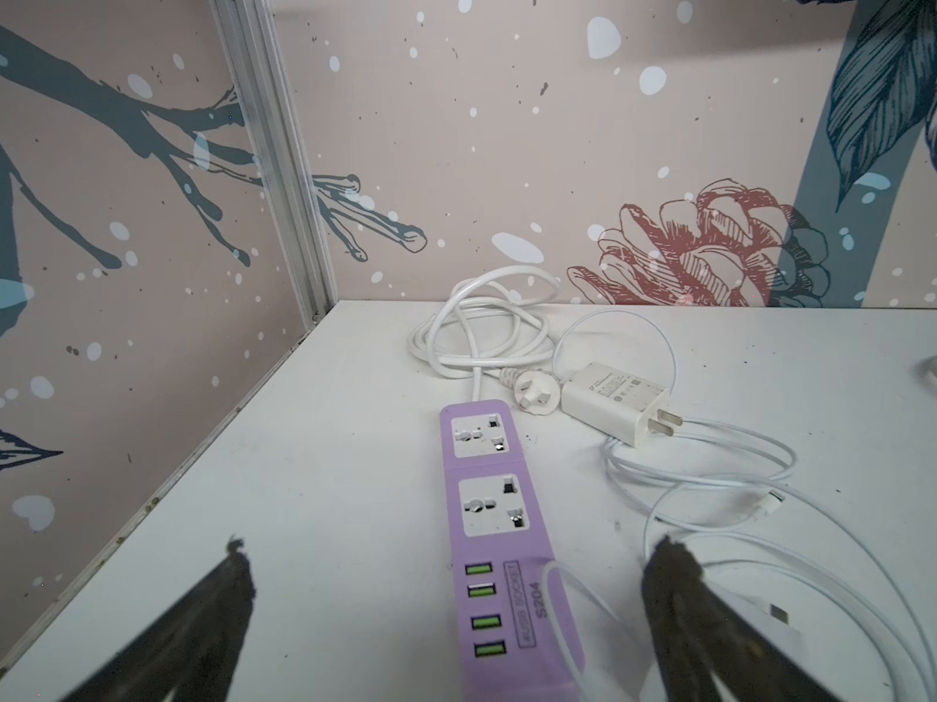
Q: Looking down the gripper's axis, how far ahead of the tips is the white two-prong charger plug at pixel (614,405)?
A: 160 mm
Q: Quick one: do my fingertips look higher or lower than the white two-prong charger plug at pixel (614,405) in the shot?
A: lower
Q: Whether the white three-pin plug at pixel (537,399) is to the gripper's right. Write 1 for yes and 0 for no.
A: 1
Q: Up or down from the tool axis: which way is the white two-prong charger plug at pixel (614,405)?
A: down
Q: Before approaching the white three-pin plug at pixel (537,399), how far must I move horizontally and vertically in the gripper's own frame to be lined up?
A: right 74 mm, then down 81 mm
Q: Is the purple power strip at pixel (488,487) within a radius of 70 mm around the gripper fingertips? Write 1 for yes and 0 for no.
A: 0
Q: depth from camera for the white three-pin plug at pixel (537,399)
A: 296 mm
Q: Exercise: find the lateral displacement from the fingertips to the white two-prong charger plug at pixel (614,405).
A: right 119 mm
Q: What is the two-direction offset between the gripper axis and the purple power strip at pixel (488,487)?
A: right 27 mm, then down 79 mm
